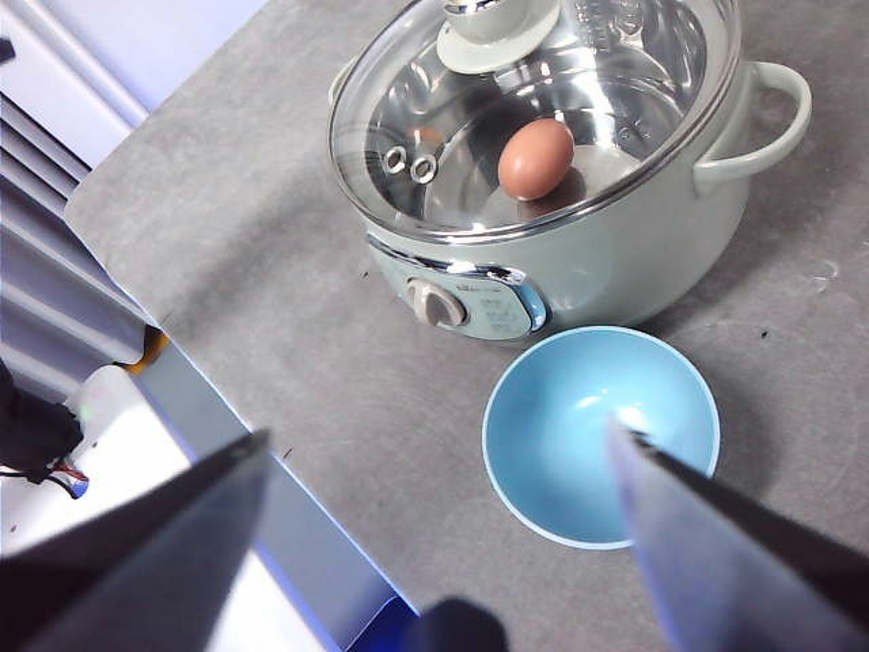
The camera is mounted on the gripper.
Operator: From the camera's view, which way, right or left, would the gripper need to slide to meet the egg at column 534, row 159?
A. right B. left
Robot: A
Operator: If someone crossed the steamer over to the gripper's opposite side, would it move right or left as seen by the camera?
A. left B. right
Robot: A
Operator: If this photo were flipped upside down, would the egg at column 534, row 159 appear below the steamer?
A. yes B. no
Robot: A
